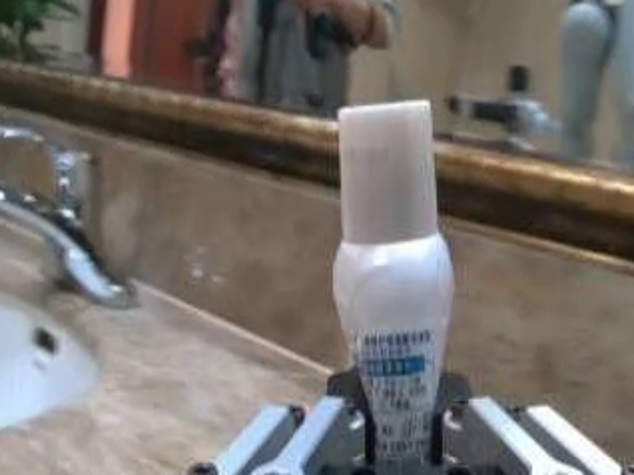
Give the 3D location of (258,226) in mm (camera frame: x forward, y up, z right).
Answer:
(683, 9, -60)

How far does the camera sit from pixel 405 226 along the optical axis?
0.198m

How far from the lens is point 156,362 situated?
593 mm

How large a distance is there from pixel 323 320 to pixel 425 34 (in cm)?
242.0

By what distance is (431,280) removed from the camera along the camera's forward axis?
7.78 inches

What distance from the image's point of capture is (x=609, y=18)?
126.3cm

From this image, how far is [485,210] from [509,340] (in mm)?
81

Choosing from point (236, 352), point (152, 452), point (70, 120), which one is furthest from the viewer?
point (70, 120)

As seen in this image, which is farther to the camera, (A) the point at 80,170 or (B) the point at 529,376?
(A) the point at 80,170

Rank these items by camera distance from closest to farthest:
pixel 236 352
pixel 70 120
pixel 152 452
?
pixel 152 452 < pixel 236 352 < pixel 70 120

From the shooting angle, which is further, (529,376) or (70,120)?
(70,120)

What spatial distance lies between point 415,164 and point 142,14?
9.097 feet

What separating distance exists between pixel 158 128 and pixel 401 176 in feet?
2.037

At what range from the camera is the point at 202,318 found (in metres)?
0.720

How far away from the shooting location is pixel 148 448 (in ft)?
1.474

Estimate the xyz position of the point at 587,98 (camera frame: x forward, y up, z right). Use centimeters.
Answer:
(133.5, 22.1, 57.7)

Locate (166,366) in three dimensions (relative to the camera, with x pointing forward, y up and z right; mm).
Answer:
(583, -83, -130)

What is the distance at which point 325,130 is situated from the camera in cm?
61.1

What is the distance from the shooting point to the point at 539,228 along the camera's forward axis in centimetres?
50.4

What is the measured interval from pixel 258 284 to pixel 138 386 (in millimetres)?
174

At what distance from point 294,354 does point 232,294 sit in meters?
0.095

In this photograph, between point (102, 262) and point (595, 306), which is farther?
point (102, 262)

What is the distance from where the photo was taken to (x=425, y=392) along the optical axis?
200mm
